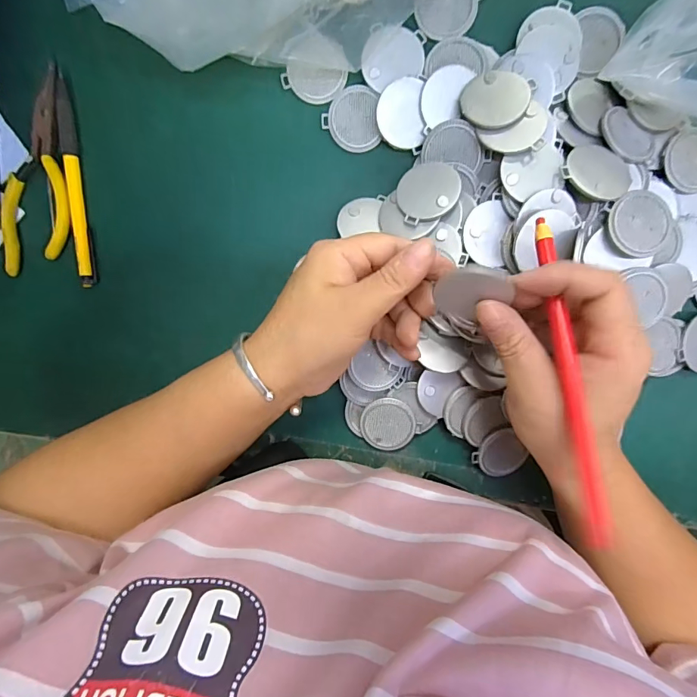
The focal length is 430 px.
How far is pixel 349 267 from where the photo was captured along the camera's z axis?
23.1 centimetres

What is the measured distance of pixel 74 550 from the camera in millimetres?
210

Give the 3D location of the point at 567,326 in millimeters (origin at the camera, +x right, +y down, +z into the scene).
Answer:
(107, -10, 211)

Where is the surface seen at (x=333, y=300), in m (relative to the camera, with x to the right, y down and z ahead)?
(-0.008, -0.024, 0.217)

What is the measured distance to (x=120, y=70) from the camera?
302mm

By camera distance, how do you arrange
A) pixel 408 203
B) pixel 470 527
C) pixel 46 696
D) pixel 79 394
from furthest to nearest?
pixel 79 394 → pixel 408 203 → pixel 470 527 → pixel 46 696

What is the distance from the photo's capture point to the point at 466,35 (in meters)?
0.292

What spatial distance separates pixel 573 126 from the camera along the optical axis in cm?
28.1

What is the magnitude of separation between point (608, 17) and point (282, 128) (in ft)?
0.729

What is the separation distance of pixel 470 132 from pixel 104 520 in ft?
1.040

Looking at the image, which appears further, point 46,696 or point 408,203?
point 408,203

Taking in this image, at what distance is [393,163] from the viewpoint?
302mm

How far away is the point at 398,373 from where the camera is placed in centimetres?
29.9

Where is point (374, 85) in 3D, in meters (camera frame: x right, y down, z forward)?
(0.017, -0.174, 0.294)

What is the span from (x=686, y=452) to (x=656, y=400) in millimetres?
46

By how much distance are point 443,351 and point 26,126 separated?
0.328 meters

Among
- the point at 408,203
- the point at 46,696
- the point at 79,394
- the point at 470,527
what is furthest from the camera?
the point at 79,394

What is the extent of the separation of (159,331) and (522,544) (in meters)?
0.275

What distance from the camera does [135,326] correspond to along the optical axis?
318 millimetres

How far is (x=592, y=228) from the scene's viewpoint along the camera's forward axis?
0.277 metres

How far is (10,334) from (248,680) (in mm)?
308

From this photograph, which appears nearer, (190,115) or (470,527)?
(470,527)

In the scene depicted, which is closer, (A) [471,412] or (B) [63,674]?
(B) [63,674]
